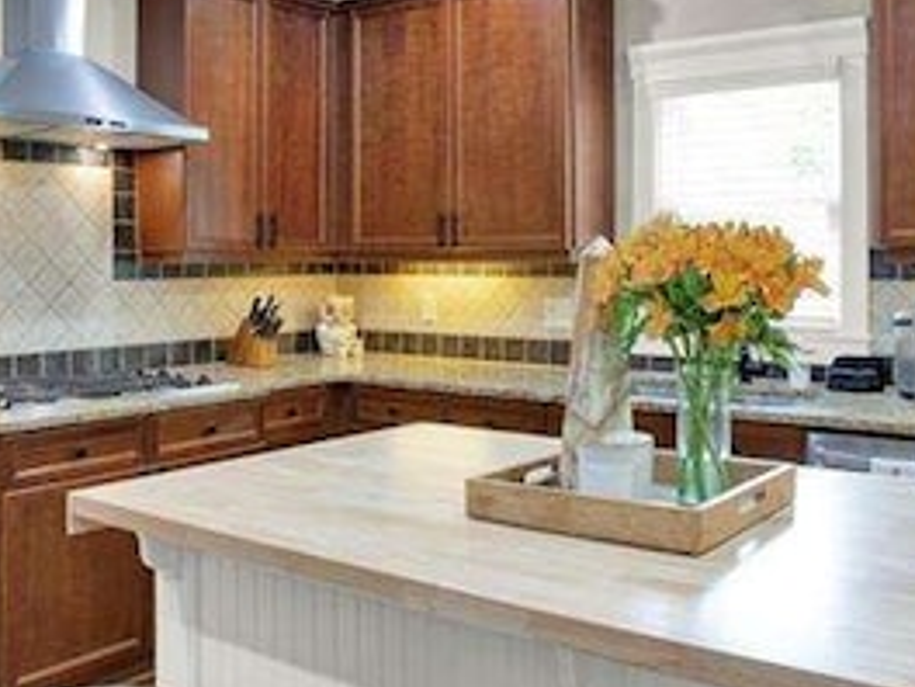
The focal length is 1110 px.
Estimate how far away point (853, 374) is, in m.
3.611
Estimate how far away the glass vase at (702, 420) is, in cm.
175.1
